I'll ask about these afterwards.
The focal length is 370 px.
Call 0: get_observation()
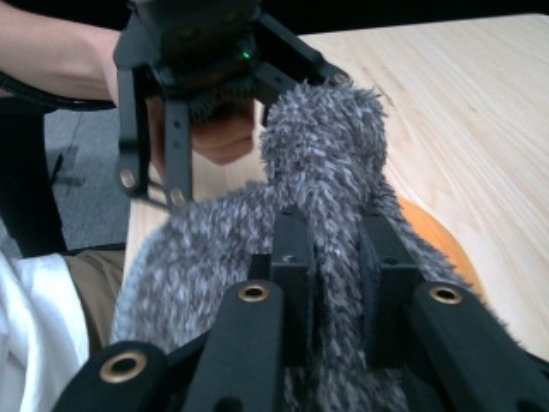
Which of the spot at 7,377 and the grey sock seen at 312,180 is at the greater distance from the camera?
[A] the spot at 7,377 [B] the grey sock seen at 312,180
A
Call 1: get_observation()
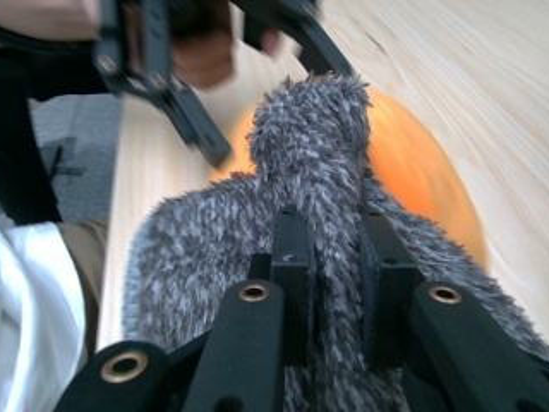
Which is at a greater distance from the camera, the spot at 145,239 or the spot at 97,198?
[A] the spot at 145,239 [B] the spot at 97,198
B
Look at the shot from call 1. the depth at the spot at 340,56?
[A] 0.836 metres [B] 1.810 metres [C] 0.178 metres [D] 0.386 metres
C
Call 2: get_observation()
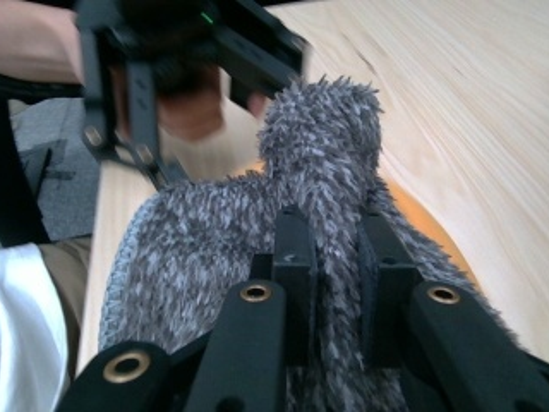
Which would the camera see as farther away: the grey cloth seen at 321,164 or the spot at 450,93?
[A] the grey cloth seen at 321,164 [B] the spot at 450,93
B
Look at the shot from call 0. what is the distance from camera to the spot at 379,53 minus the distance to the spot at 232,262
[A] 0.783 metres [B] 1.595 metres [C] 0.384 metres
C
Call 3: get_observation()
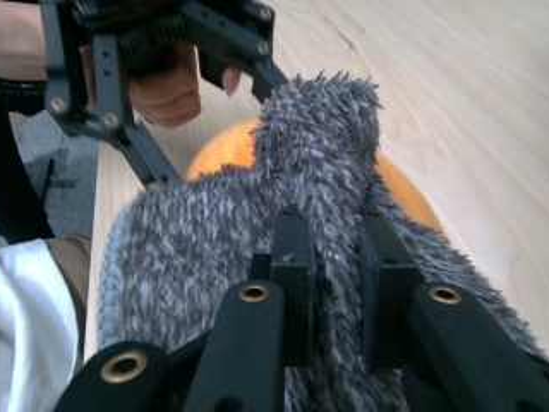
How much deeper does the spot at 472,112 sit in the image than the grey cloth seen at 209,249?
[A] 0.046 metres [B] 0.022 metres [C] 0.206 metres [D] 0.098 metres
C
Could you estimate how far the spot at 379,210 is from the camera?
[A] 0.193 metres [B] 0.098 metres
B
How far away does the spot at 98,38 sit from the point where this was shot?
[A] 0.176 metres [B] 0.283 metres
A
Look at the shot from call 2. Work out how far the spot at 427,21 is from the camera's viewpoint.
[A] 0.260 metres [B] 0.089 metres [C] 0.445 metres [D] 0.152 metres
C
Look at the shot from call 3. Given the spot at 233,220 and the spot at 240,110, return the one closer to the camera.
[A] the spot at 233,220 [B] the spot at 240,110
A
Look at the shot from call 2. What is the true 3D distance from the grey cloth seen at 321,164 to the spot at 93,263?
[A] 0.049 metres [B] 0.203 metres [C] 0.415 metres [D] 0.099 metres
B
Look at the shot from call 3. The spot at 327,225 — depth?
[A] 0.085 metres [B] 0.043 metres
A
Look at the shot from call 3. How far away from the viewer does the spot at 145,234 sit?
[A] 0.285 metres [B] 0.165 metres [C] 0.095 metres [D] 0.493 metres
C
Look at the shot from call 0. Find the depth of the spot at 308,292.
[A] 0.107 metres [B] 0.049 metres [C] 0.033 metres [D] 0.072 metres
D
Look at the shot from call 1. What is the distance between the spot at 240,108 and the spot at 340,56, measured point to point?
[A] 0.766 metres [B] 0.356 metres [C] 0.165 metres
C
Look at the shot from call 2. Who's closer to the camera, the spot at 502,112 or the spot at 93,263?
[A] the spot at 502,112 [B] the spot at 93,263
B
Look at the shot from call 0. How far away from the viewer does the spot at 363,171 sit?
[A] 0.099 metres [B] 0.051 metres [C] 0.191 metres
A
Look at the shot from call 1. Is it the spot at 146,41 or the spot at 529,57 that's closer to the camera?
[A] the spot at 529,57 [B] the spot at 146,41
B
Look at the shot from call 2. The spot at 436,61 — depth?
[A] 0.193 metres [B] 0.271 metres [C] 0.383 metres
C
